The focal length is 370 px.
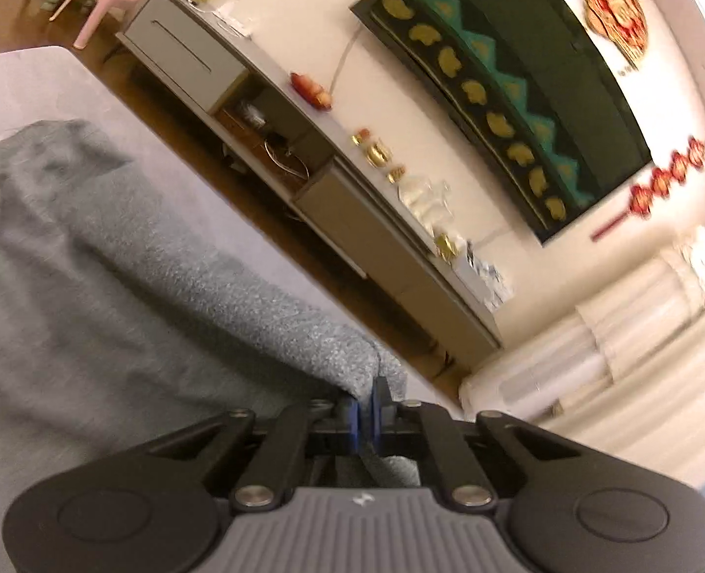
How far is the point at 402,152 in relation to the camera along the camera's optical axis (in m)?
1.586

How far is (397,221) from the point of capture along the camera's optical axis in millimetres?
1380

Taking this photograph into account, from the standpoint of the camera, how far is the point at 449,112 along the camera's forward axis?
1.427 m

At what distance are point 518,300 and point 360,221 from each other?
107.6 cm

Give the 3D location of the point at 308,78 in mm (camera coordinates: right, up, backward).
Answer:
(-181, 842, -1315)

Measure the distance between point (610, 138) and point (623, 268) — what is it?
0.804m

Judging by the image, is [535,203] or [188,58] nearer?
[188,58]

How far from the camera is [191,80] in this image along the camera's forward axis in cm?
118.2

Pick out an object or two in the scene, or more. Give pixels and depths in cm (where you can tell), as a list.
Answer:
- dark wall-mounted screen [509,93]: 130.1 cm
- grey knit garment [116,275]
- grey marbled table [23,83]
- long low grey cabinet [362,216]: 136.0 cm

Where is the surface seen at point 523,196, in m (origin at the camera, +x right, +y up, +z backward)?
(0.783, 0.421, -1.537)

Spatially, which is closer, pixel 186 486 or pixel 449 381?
pixel 186 486

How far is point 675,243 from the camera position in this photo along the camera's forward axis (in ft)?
4.597

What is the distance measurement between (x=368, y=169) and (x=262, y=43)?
816mm

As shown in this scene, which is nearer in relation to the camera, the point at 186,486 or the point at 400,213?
the point at 186,486

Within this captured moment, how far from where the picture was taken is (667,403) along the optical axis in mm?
1261

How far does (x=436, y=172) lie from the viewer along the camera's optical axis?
1611 mm

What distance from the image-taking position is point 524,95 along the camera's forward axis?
1.292 m
